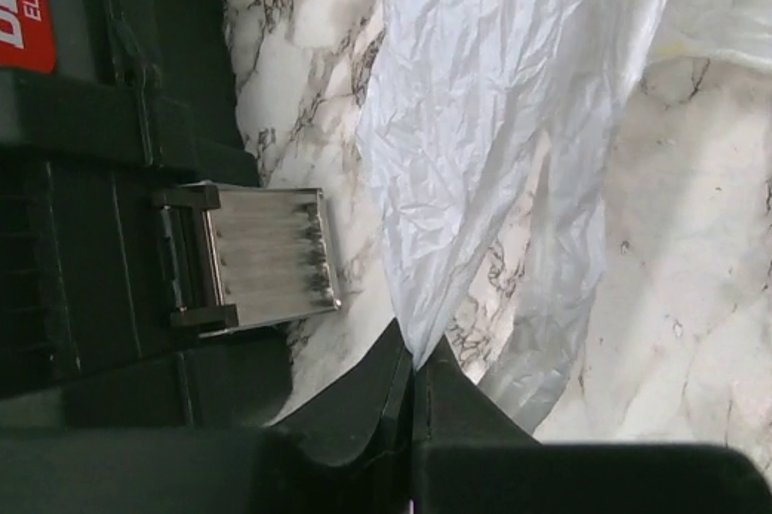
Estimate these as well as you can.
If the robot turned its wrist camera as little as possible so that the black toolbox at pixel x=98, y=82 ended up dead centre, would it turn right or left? left
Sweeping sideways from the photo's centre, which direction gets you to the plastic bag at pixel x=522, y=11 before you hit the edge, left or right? right
